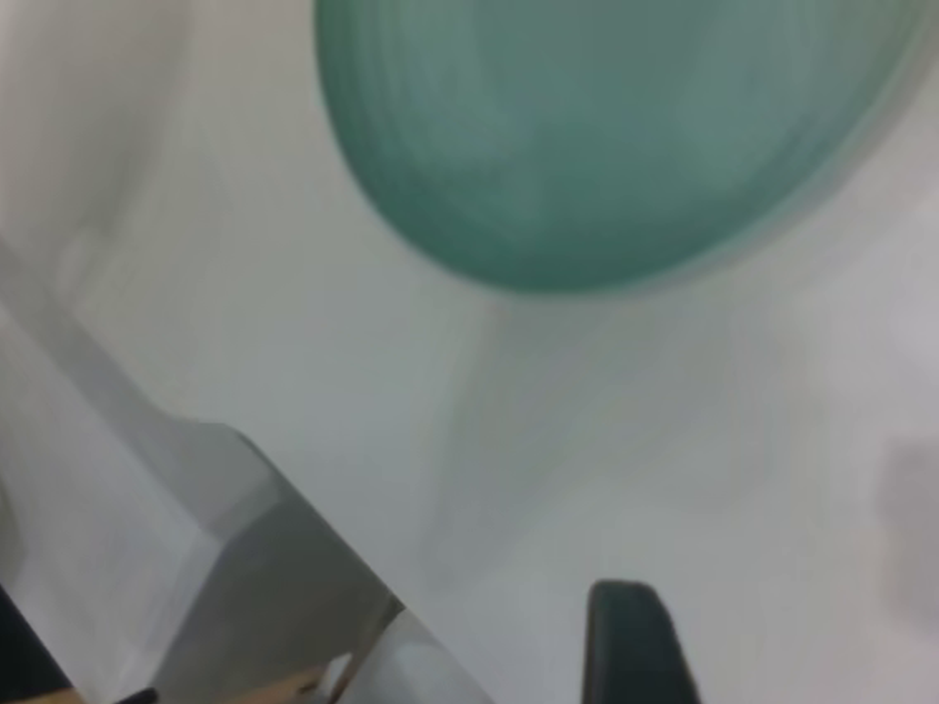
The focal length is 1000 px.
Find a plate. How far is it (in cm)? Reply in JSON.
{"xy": [594, 133], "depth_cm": 31.6}
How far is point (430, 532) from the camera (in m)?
0.361
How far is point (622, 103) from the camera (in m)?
0.311
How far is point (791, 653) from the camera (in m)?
0.291
